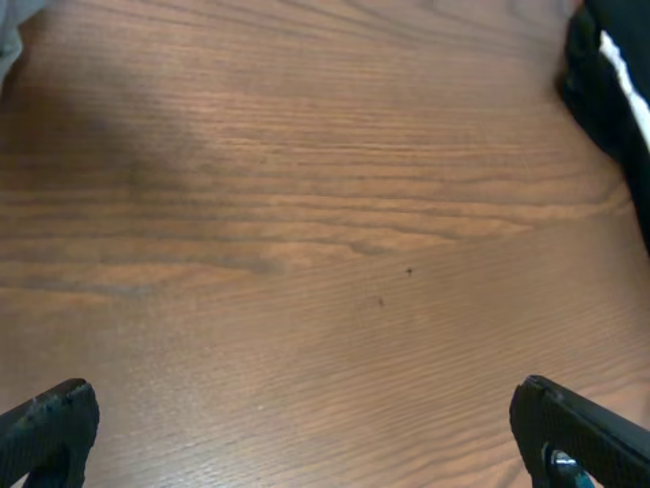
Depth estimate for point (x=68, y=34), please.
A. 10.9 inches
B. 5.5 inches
A
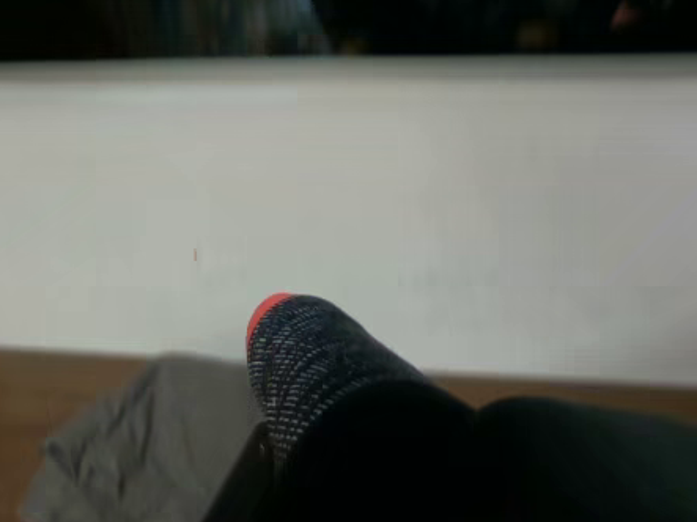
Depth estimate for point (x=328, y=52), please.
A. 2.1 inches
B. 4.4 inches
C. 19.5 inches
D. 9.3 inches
C
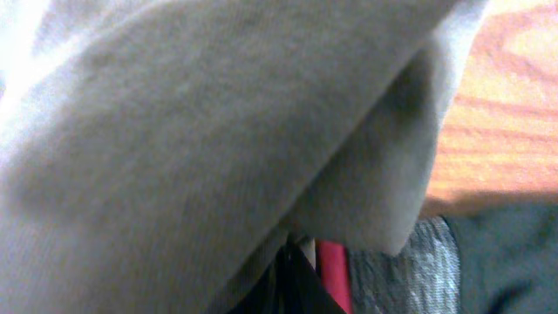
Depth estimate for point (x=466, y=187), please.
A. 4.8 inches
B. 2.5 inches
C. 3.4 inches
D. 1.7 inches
A
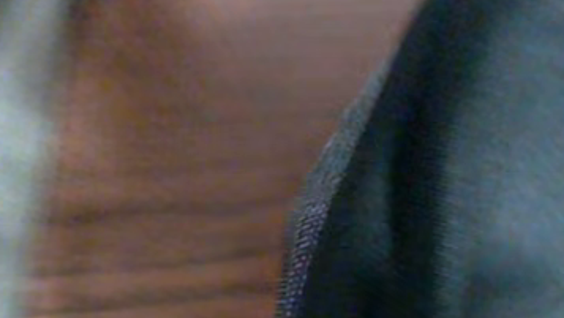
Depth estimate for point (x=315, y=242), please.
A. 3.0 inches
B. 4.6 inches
B
